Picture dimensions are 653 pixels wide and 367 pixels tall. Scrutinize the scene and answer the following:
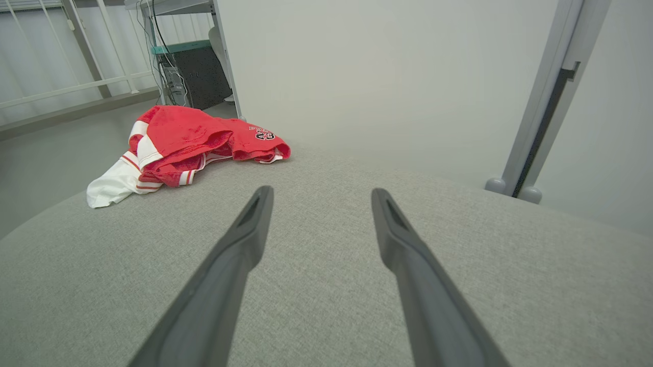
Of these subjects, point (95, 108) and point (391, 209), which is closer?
point (391, 209)

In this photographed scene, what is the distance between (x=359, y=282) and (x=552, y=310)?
151mm

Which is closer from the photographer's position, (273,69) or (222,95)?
(273,69)

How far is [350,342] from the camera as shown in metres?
0.178

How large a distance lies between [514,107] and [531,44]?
11.7 cm

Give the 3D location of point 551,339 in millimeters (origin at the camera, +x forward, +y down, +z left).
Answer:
(168, 115, -161)

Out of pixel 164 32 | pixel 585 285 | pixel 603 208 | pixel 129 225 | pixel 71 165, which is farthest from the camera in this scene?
pixel 164 32

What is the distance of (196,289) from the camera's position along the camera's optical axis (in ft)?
0.201

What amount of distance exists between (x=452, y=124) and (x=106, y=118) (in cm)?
269.9

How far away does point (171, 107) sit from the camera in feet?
1.545

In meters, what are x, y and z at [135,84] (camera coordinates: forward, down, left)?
(2.303, -0.899, 1.798)

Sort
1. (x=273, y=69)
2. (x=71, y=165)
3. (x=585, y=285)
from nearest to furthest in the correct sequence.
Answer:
1. (x=585, y=285)
2. (x=273, y=69)
3. (x=71, y=165)

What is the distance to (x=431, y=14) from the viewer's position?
1.684ft

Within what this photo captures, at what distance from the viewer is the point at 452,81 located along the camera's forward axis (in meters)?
0.545

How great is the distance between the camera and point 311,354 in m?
0.174

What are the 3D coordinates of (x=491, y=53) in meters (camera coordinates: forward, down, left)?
(0.482, -0.248, -0.326)

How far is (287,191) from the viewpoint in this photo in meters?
0.350

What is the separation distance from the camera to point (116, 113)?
2173 mm

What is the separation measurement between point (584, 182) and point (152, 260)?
0.736 m

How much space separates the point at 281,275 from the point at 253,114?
3.001 feet

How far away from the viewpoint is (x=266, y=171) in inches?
15.90

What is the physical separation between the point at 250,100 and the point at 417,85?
665mm

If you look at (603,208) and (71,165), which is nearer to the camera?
(603,208)
